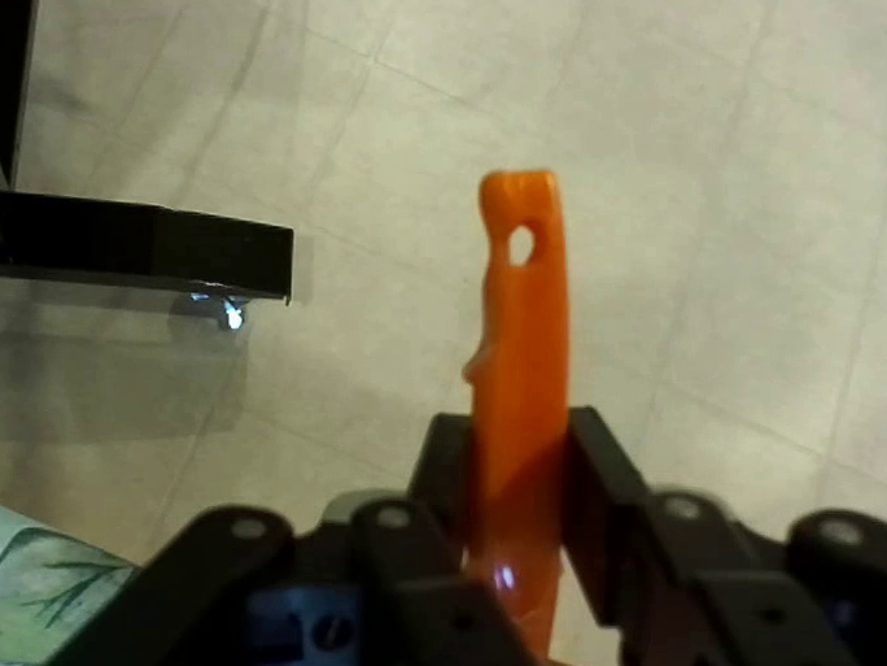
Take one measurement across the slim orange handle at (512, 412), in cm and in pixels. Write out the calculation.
Actual span: about 1.6 cm
Endpoints: (473, 412), (567, 414)
Span in pixels = sqrt((567 - 473)^2 + (414 - 412)^2) = 94 px
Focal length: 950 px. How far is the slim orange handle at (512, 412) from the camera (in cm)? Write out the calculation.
Distance from the camera = focal length * actual span / span in pixels = 950 * 1.6 / 94 = 16.2 cm
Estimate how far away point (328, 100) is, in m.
1.148
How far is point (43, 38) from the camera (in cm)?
110.9
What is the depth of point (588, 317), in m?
1.122
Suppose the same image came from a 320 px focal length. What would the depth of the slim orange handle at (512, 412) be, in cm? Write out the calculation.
Distance from the camera = focal length * actual span / span in pixels = 320 * 1.6 / 94 = 5.4 cm
